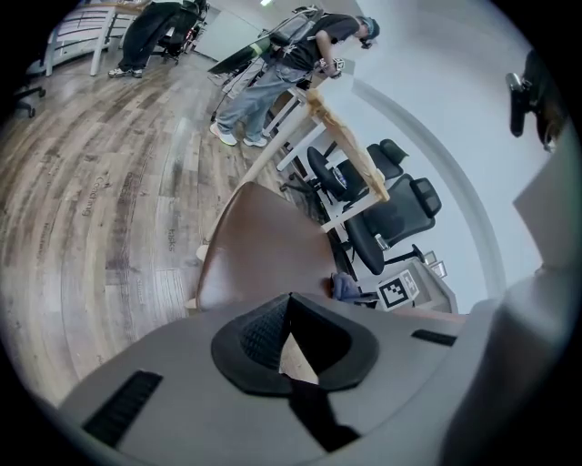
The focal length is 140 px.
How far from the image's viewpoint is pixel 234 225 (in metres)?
0.255

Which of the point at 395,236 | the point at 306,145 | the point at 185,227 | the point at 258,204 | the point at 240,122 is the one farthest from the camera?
the point at 240,122

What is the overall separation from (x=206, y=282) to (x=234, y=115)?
4.181ft

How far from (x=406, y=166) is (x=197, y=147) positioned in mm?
1827

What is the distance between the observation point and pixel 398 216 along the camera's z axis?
100.9 cm

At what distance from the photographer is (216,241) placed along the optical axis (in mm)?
216

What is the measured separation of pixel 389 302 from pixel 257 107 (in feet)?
4.837

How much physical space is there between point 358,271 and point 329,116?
1.468m

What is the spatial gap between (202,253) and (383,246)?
4.239 ft

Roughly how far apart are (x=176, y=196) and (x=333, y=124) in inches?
29.01

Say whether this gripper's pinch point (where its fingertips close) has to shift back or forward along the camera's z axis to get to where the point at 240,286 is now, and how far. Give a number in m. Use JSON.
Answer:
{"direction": "forward", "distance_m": 0.105}

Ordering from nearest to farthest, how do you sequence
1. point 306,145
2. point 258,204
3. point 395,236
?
point 258,204, point 395,236, point 306,145

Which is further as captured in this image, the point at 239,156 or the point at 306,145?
the point at 306,145

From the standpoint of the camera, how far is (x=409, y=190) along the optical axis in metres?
0.946

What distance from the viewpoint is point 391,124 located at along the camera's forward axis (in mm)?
1089

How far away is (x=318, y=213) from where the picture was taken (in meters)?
1.610

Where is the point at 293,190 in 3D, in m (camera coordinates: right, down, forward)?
(0.038, -0.439, 1.466)

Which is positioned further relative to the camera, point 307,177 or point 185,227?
point 307,177

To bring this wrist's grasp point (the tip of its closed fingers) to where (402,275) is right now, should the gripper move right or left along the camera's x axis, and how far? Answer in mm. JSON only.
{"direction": "right", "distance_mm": 236}

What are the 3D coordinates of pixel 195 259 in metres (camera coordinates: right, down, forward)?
(-0.409, 0.126, 0.519)

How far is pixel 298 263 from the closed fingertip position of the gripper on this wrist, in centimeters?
23.3

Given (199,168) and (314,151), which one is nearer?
(199,168)

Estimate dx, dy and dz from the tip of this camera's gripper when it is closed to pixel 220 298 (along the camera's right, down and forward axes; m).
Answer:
(-0.113, 0.050, 0.073)

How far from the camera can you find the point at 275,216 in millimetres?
360

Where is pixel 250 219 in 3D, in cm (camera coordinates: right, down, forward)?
(-8.6, -2.4, 29.2)

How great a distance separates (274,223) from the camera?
34.2cm

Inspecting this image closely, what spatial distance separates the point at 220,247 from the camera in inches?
8.54
